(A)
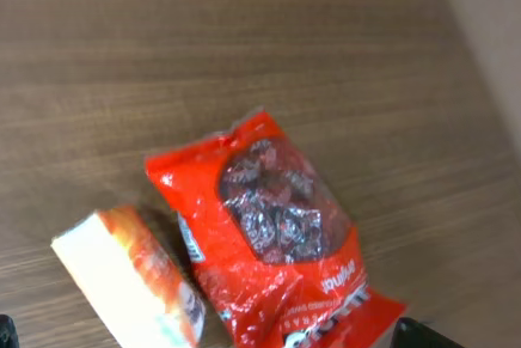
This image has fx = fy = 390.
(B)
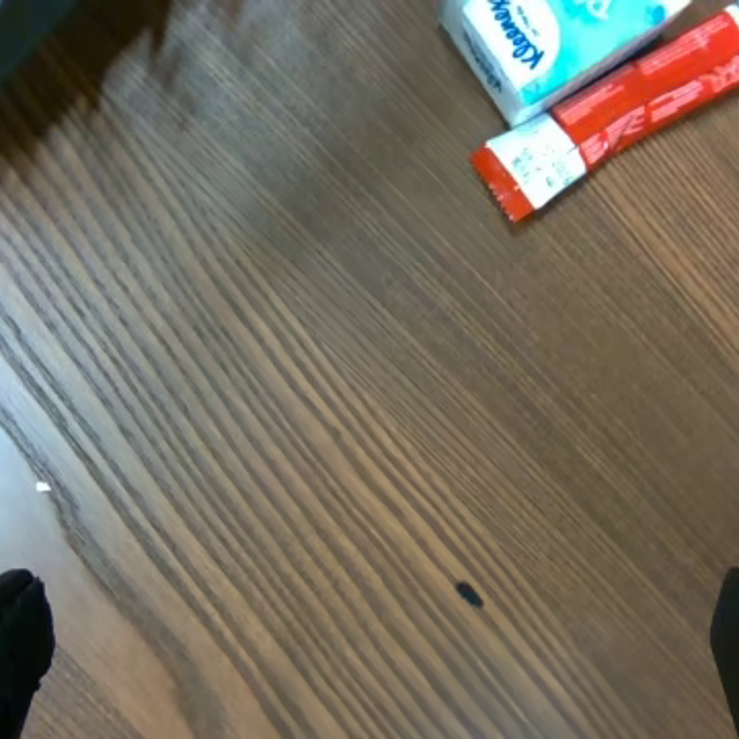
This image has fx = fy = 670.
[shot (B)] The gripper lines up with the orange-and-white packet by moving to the right.
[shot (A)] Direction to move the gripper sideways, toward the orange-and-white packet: left.
